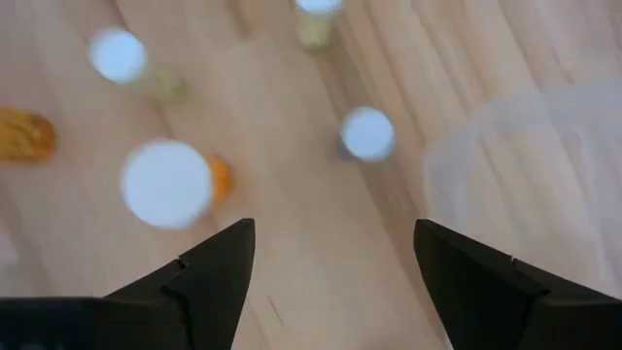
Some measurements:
(1) How far off is the orange bottle near (26,130) from the fingertips in each gripper direction? Measure in inches.
Solution: The move that takes the tool tip to the orange bottle near (26,130), in its own frame, is 7.6 inches to the left, 0.5 inches up and 4.0 inches forward.
(2) How far does the white cap near (167,188) lie from the point of view of this shot? Measure in inches.
Solution: From the lens, the white cap near (167,188) is about 6.2 inches away.
(3) left or right to line up w/ the white cap near (167,188)?
Solution: The side of the gripper that the white cap near (167,188) is on is the left.
